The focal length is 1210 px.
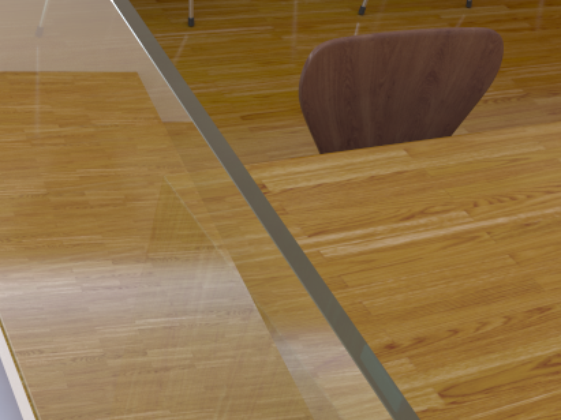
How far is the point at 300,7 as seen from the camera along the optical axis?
3.43 m

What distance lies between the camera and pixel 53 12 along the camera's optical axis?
1.75 m

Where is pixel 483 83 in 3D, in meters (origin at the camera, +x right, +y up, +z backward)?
(0.33, 0.21, -1.97)

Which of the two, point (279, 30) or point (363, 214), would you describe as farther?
point (279, 30)

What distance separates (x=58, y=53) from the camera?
5.73ft

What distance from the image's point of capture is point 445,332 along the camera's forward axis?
1.43 metres

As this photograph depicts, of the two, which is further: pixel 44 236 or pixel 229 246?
pixel 44 236

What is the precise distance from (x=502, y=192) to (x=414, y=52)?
0.96 ft

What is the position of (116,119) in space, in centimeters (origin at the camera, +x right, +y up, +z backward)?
(-21, 12, -156)

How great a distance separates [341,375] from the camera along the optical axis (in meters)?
1.12

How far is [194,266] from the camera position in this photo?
1.39 m

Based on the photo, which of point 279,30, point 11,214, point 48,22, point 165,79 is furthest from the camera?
point 279,30

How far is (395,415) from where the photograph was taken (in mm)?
1056

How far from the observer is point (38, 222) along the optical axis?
6.21ft

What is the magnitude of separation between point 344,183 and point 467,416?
42 cm

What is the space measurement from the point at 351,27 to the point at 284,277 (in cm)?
228

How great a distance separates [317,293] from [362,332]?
247 millimetres

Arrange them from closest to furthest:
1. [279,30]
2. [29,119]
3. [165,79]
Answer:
1. [165,79]
2. [29,119]
3. [279,30]

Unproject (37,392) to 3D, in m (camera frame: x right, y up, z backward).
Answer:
(-0.39, -0.29, -1.97)

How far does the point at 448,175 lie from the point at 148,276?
47 centimetres

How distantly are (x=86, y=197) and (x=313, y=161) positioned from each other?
32cm

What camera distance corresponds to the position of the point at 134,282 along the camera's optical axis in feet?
5.10

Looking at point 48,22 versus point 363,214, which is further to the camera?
point 48,22
